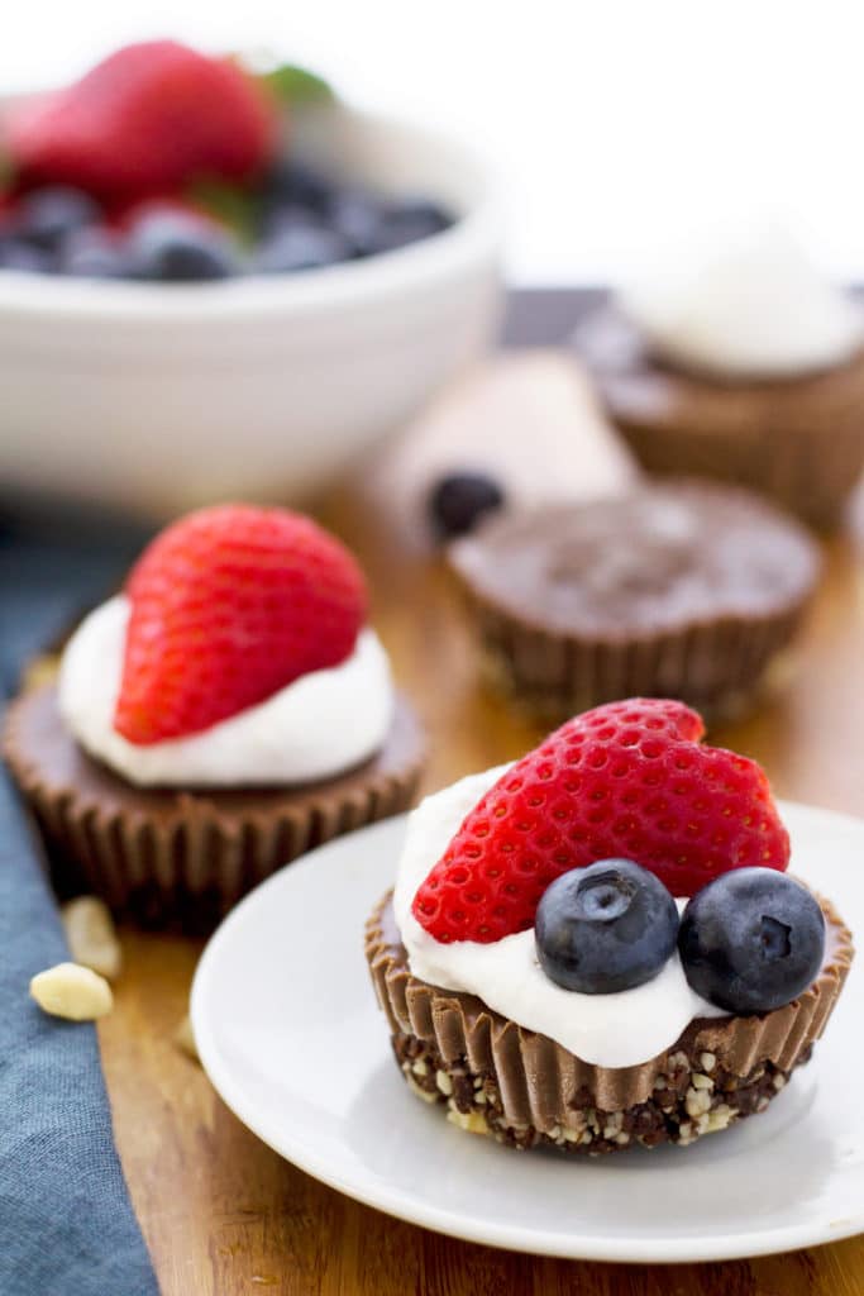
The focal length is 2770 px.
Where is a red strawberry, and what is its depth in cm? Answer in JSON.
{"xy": [602, 816], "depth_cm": 29.6}
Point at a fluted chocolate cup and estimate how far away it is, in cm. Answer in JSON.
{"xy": [576, 1089], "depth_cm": 29.3}
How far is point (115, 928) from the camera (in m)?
0.366
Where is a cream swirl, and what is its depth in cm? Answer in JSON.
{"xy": [240, 741], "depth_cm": 35.4}
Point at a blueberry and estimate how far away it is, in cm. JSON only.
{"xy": [605, 927], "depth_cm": 28.2}
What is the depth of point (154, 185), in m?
0.477
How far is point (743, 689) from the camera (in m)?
0.421
